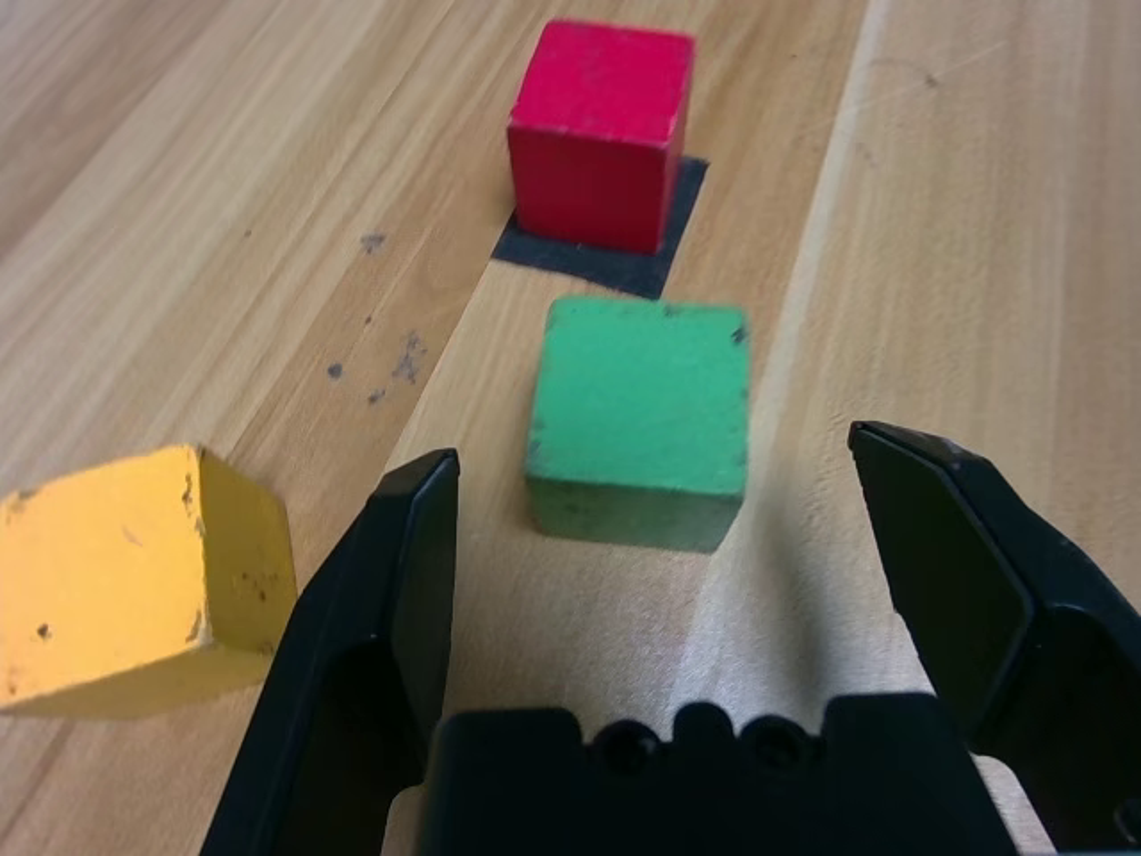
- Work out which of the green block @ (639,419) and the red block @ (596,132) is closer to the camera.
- the green block
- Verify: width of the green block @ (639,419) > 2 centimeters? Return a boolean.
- true
